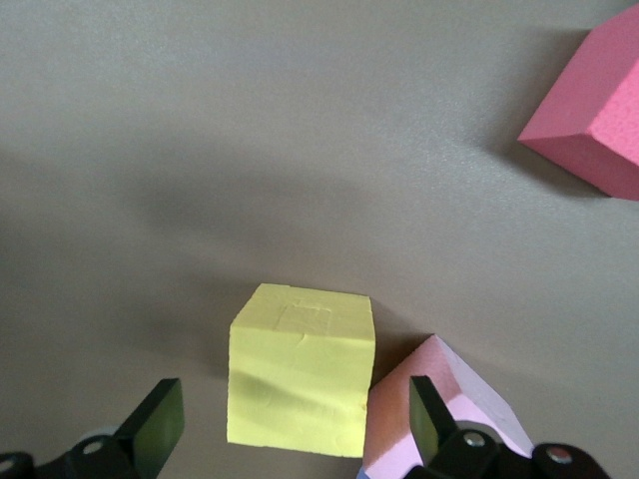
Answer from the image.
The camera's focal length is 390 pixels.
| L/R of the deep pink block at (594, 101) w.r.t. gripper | right |
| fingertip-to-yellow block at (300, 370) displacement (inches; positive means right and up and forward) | [+0.1, +0.2, +0.0] |
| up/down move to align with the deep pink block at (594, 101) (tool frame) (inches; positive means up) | +4.5 |
